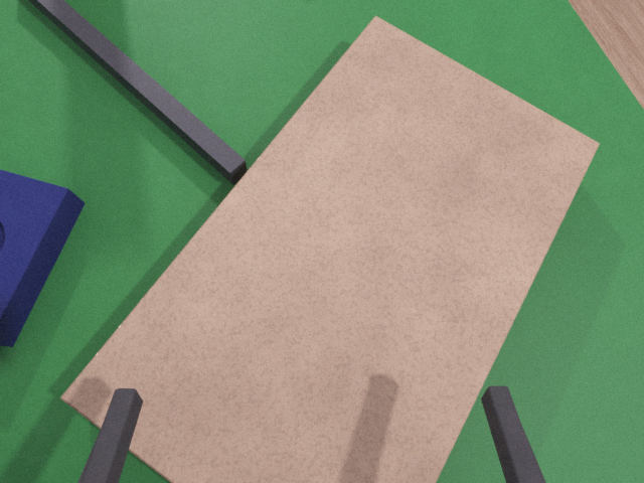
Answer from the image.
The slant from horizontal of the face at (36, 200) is 0°.
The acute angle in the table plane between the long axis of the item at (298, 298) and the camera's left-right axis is 57°.
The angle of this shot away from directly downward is 19°.
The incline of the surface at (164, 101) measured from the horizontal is 0°.
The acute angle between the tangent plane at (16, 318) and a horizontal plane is 90°.
